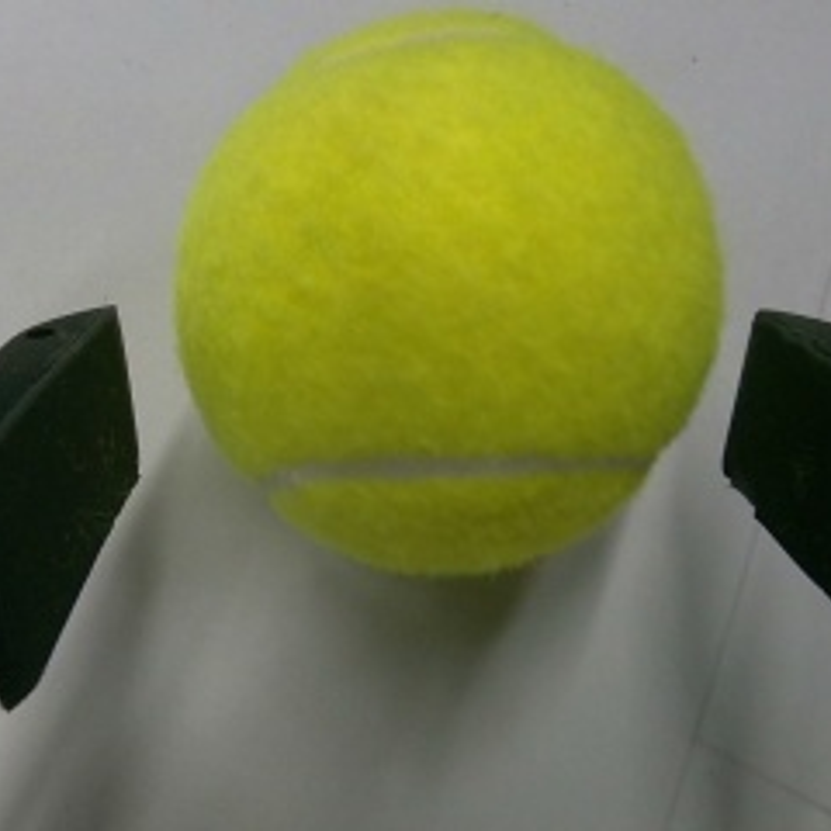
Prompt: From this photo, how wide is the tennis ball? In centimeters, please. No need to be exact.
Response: roughly 6 centimetres

